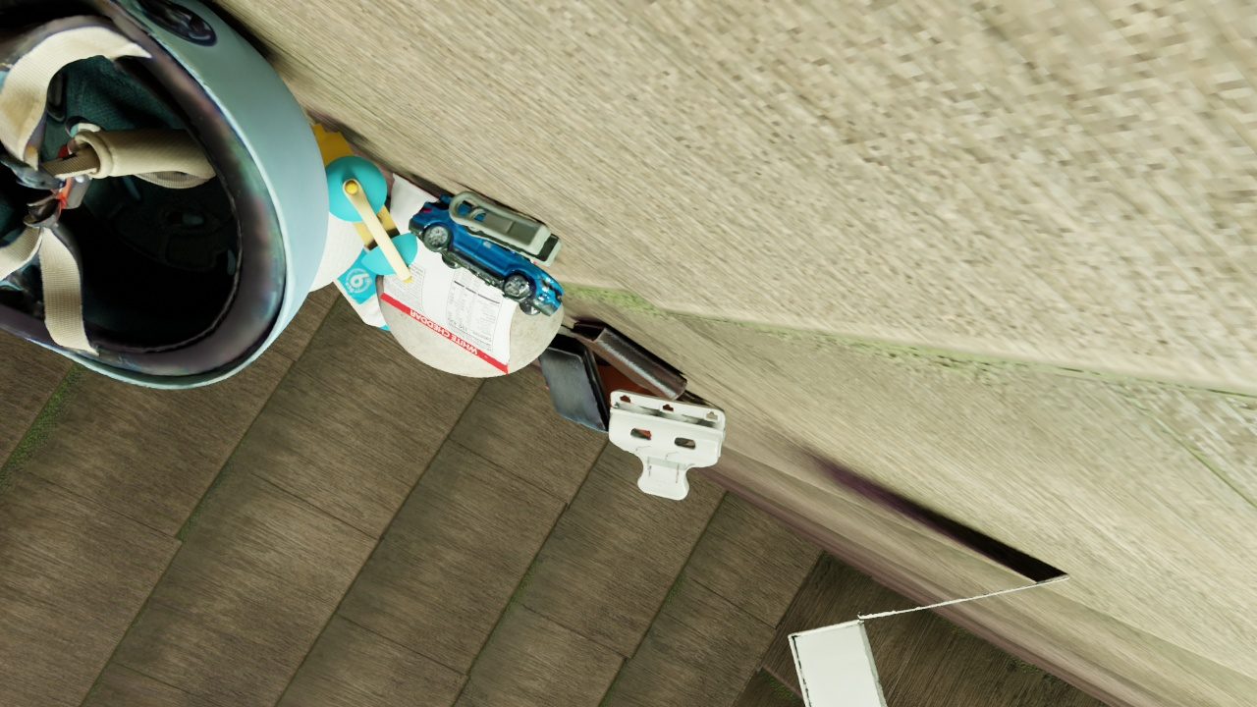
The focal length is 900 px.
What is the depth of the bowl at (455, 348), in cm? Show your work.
Edges: (378, 296), (558, 330)
Physical span ≈ 17.1 cm
Apparent span = √((558 − 378)² + (330 − 296)²) = 183 px
Depth = focal length × physical span / apparent span = 900 × 17.1 / 183 = 84.1 cm
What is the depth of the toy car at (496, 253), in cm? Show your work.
Edges: (415, 214), (561, 303)
Physical span ≈ 11.9 cm
Apparent span = √((561 − 415)² + (303 − 214)²) = 171 px
Depth = focal length × physical span / apparent span = 900 × 11.9 / 171 = 62.6 cm
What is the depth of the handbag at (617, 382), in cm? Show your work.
Edges: (551, 361), (672, 374)
Physical span ≈ 15.0 cm
Apparent span = √((672 − 551)² + (374 − 361)²) = 122 px
Depth = focal length × physical span / apparent span = 900 × 15.0 / 122 = 110.7 cm
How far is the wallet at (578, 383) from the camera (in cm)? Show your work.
Edges: (561, 334), (594, 430)
Physical span ≈ 11.8 cm
Apparent span = √((594 − 561)² + (430 − 334)²) = 102 px
Depth = focal length × physical span / apparent span = 900 × 11.8 / 102 = 104.1 cm
